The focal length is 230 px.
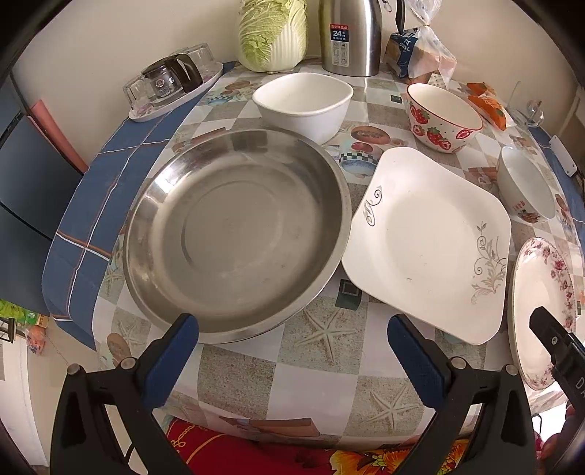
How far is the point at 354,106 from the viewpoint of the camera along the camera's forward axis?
0.926 ft

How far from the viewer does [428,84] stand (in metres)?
0.21

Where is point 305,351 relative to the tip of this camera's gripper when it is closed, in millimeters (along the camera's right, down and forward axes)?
(11, 45, 35)

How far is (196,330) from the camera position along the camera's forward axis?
100 millimetres

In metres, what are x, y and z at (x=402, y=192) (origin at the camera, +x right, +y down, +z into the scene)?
(0.112, -0.060, 0.203)

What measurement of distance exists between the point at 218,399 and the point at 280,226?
0.17 meters

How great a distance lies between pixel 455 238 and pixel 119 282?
37.6cm

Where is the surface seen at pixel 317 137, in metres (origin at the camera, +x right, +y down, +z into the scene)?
(0.030, -0.130, 0.233)

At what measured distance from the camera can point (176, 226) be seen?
229mm

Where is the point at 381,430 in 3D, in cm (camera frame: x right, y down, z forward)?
(7.4, 14.8, 12.9)

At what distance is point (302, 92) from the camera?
25.3 cm

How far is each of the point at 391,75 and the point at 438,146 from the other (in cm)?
26.3

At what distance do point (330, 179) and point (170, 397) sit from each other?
0.26 metres

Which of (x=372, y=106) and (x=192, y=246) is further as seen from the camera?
(x=372, y=106)

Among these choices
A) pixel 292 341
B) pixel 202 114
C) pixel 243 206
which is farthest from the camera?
pixel 202 114

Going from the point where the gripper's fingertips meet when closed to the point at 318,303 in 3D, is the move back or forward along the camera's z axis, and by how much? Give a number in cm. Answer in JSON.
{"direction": "forward", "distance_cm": 5.0}

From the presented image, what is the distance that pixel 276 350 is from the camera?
0.17m

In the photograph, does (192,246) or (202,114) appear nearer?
(192,246)

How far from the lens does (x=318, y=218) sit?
210 millimetres

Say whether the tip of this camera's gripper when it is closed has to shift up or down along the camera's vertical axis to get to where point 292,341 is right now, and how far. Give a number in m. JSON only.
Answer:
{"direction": "down", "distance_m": 0.038}

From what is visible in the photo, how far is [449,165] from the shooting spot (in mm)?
223

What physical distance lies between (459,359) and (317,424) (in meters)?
0.13

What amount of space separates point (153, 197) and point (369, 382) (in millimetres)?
291

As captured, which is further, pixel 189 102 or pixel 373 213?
pixel 189 102

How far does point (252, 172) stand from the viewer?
24.5 cm

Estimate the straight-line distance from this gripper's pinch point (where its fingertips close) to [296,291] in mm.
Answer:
44

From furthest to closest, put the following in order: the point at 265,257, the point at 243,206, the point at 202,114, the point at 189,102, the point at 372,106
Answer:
the point at 189,102
the point at 202,114
the point at 372,106
the point at 243,206
the point at 265,257
